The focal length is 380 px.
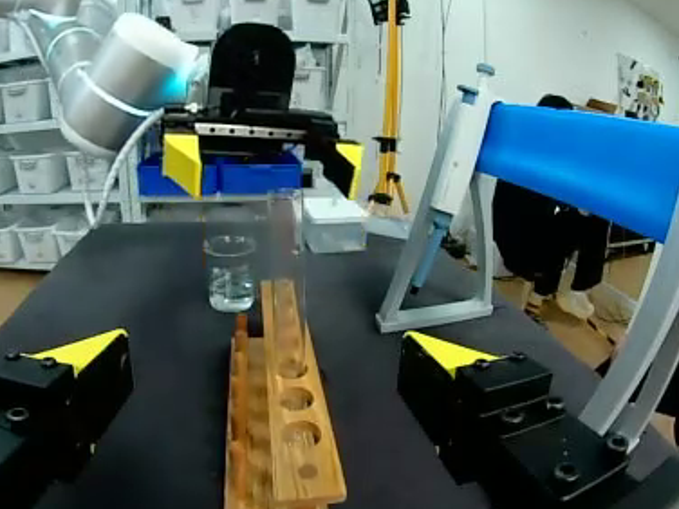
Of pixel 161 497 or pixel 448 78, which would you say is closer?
pixel 161 497

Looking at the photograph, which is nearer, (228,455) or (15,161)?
(228,455)

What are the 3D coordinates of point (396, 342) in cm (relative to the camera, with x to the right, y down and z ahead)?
(6.7, 10.1, 42.9)

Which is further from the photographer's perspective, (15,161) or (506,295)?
(506,295)

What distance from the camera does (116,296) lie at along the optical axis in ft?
1.50

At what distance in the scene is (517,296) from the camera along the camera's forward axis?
214.9 cm

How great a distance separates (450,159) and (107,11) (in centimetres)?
221.6

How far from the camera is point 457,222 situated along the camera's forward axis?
2870 mm

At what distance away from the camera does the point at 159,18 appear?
1.66 meters

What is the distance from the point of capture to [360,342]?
42.7 centimetres

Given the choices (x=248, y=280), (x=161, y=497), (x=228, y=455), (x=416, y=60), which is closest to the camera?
(x=161, y=497)

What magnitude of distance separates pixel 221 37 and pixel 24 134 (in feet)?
8.61

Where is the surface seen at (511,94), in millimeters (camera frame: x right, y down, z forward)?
(1456, -1215, 2677)

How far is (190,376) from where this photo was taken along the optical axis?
0.34 metres

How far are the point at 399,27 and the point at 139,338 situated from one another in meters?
2.57

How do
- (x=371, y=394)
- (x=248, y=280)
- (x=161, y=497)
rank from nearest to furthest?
(x=161, y=497)
(x=371, y=394)
(x=248, y=280)

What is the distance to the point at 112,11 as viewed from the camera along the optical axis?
1.57 meters

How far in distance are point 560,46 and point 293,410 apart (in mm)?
3706

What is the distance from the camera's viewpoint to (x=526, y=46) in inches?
100.88

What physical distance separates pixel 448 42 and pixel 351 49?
41.58 inches

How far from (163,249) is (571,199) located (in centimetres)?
61.6

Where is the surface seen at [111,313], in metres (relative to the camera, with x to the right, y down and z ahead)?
(-0.284, 0.083, 0.418)

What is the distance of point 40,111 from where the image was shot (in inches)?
58.26
